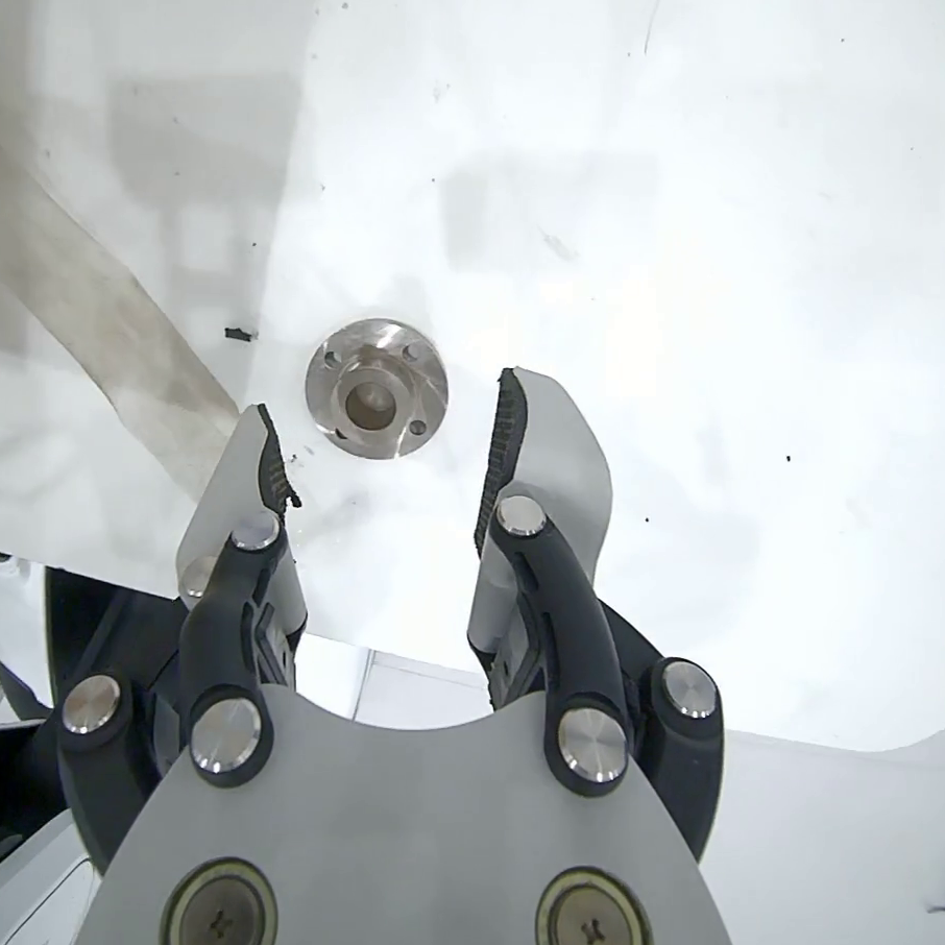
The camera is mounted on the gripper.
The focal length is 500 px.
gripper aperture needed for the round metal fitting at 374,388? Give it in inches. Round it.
2
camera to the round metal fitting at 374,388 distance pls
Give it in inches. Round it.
8
